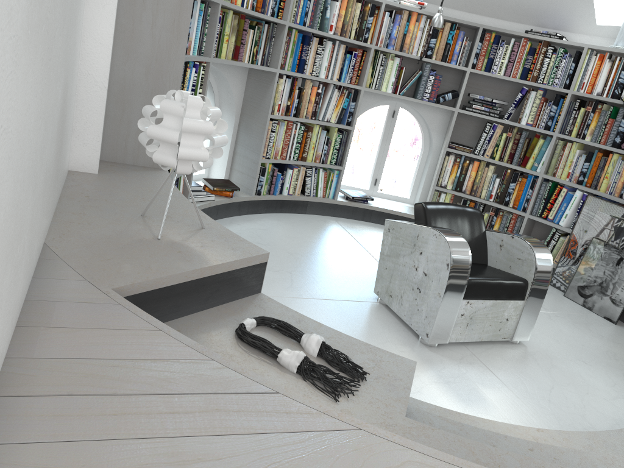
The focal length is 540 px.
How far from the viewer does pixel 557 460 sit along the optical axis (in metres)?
1.82

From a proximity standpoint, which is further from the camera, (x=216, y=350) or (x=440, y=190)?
(x=440, y=190)

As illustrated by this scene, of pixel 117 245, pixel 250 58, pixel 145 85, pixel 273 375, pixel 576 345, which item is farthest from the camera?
pixel 250 58

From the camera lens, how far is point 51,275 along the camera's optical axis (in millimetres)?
1539

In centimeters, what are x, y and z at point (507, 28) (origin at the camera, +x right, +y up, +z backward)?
(187, 181, -518)

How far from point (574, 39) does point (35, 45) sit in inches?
199

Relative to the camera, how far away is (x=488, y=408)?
2.68 m

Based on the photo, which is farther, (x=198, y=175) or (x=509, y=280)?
(x=198, y=175)

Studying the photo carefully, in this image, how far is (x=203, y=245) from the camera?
2010mm

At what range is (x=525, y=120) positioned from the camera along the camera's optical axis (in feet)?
16.4

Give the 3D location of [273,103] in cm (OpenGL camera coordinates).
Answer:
(-33, 96, -457)

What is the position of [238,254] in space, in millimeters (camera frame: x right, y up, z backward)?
(-272, -136, -2002)

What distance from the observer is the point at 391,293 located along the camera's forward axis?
11.4ft

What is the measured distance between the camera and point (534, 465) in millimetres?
1488

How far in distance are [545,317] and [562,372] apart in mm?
844

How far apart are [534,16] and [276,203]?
116 inches

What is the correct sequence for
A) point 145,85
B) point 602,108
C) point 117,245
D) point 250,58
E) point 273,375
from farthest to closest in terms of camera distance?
point 602,108, point 250,58, point 145,85, point 117,245, point 273,375

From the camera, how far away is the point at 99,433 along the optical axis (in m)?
1.01

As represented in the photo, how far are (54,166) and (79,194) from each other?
1.57 feet

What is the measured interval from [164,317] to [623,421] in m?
2.50

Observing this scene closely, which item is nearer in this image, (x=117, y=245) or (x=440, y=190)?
(x=117, y=245)

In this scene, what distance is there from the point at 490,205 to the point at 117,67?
4.00m

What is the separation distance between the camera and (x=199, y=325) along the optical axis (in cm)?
180
